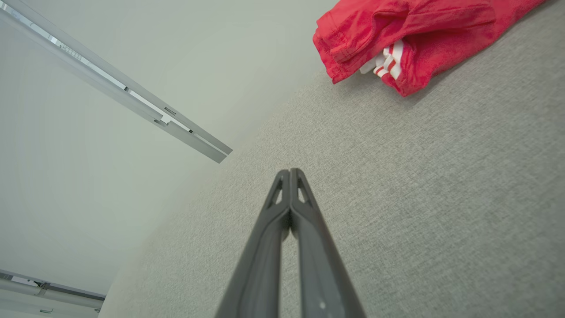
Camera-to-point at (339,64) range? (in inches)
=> 9.2
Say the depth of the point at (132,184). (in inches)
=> 31.3
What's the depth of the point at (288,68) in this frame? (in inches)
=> 26.0
